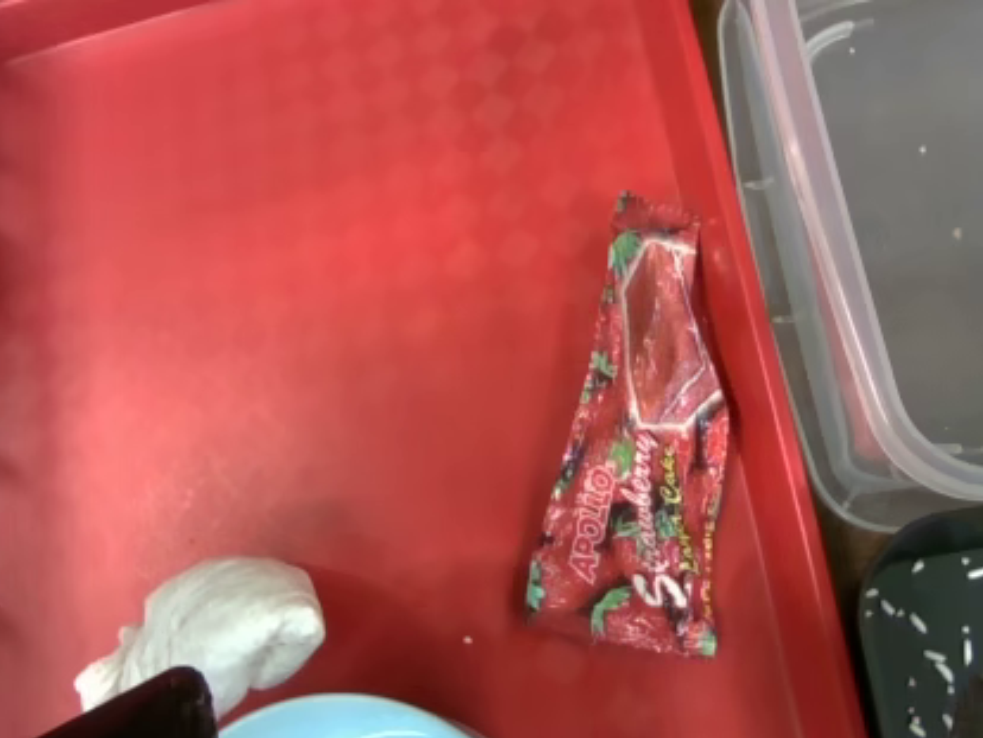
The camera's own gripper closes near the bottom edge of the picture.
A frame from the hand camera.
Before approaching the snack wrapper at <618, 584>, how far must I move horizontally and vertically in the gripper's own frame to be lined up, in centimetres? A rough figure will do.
Right: 1 cm, down: 6 cm.
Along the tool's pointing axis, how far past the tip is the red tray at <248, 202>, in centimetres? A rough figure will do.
21 cm.
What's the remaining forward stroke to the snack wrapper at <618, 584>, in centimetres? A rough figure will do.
11 cm.
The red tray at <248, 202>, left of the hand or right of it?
Left.
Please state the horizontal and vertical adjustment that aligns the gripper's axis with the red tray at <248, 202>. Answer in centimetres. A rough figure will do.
Left: 12 cm, up: 3 cm.
